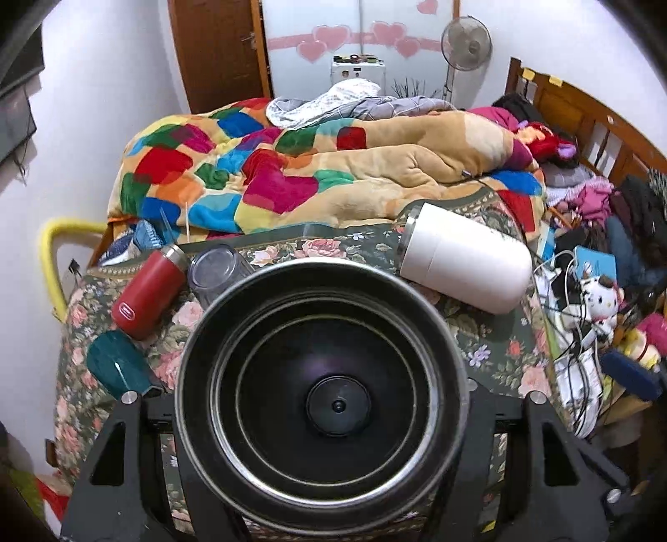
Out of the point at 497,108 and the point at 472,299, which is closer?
the point at 472,299

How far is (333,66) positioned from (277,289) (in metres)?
1.78

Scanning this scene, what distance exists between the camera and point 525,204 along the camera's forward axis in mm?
481

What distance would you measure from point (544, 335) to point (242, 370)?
16.95 inches

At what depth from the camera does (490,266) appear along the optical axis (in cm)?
20.6

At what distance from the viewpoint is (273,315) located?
93 millimetres

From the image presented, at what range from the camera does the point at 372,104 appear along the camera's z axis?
2.138 feet

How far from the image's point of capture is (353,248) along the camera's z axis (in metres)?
0.32

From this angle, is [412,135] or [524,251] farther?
[412,135]

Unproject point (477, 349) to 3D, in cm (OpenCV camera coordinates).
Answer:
(15.4, 8.6, 23.3)

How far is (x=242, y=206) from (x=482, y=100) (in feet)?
6.24

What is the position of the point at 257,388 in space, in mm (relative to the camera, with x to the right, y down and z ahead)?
(-32, 50, 94)

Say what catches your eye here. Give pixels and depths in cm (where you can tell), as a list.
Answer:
- clear glass (217, 272)
- teal cup (117, 368)
- red flask (146, 292): 24.1 cm
- white tumbler (462, 267): 21.7 cm
- black steel cup (321, 387)

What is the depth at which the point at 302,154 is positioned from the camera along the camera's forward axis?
2.138ft

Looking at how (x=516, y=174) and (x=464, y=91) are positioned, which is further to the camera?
(x=464, y=91)

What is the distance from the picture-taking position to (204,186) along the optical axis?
584mm

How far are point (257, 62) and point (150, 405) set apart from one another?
107.77 inches

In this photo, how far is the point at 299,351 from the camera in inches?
4.01
